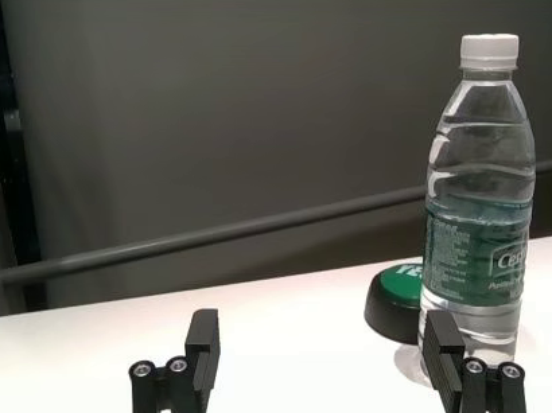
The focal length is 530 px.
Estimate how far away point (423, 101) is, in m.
1.069
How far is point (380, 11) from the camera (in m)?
0.978
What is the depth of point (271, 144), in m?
0.956
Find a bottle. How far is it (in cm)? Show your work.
Position in the image: (482, 149)
Opposite edges: (427, 196), (530, 201)
Span in the image = √((530 − 427)² + (201 − 196)²) = 103 px
Physical span ≈ 5.9 cm
Distance from the camera = focal length × physical span / span in the image = 530 × 5.9 / 103 = 30.4 cm
